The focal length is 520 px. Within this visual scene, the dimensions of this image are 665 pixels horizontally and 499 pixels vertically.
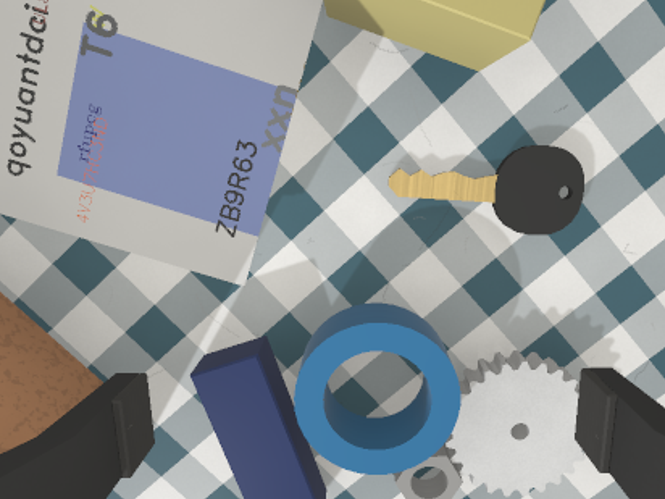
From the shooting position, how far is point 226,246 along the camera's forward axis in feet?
0.530

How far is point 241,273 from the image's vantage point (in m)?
0.163

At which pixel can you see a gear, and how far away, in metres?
(507, 404), 0.158 metres

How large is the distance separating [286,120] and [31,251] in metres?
0.089

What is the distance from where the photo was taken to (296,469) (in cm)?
15.8

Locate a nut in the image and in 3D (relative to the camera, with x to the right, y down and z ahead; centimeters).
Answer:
[431, 486], at (3.4, 8.1, 17.0)

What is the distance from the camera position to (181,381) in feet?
0.563

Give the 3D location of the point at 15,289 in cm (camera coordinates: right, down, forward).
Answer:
(-10.0, 1.3, 16.8)

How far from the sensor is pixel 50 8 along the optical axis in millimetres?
151

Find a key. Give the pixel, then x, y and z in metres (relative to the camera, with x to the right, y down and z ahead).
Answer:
[510, 188], at (0.053, -0.018, 0.151)

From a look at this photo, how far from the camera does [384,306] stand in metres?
0.161

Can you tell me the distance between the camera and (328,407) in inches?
6.23

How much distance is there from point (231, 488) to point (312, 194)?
0.106 metres

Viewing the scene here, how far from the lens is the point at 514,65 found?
0.148m

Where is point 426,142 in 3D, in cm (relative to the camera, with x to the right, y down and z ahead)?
(2.8, -3.1, 15.3)

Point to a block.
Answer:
(260, 436)
